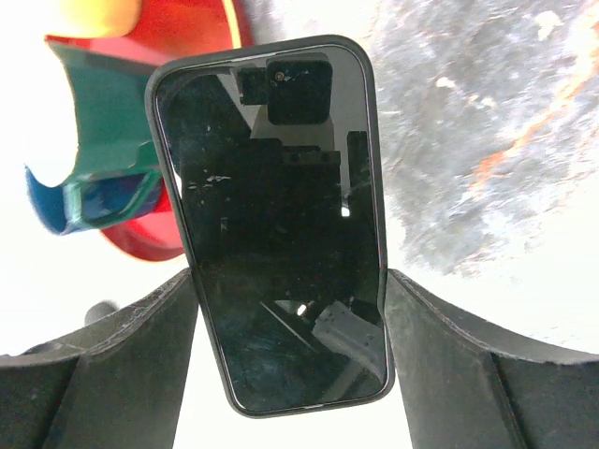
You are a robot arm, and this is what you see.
estimated width of the phone	7.4 centimetres
